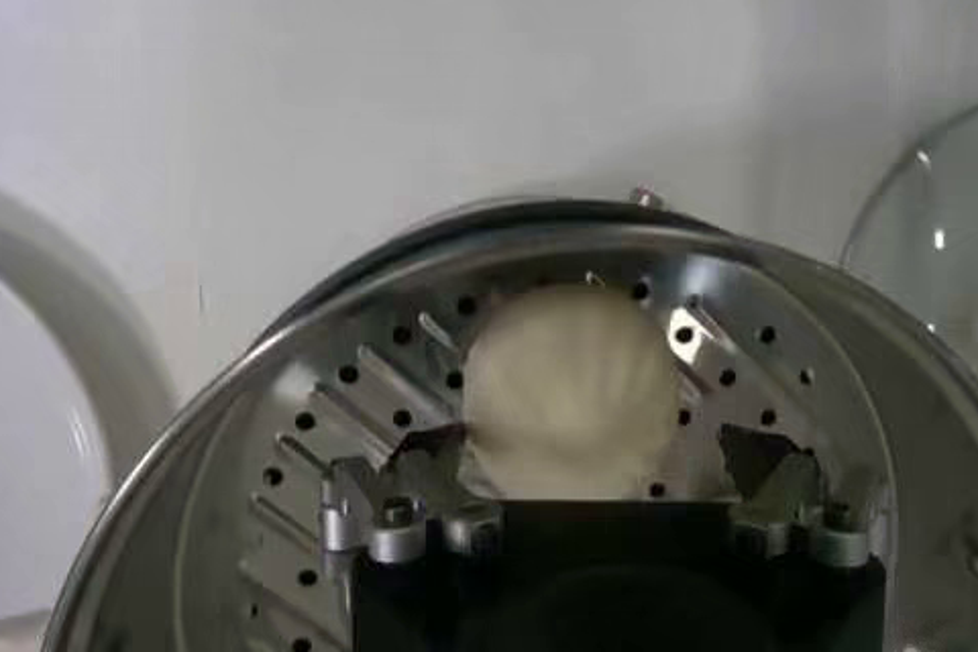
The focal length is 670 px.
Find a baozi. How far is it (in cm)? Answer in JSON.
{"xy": [567, 392], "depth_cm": 20.5}
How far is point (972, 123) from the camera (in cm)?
41.0
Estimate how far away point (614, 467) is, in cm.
20.9
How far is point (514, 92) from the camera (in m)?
0.368
